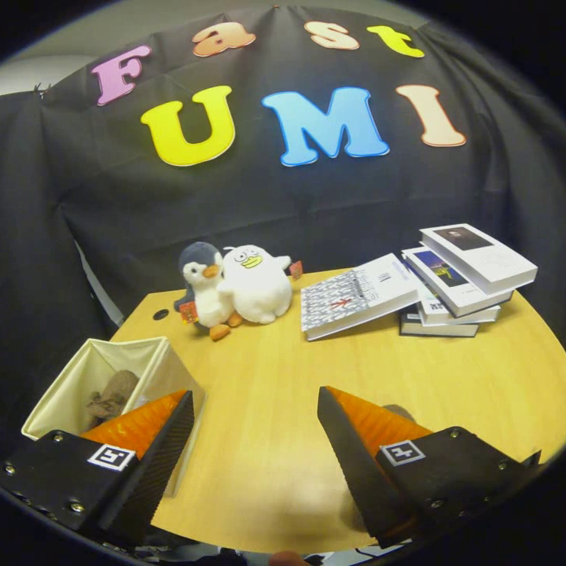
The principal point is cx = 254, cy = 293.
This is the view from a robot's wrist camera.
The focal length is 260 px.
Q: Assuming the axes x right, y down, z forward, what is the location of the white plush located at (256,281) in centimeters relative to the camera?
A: (0.5, -2.8, 55.2)
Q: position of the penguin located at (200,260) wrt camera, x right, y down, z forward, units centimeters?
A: (-11.3, -7.9, 53.3)
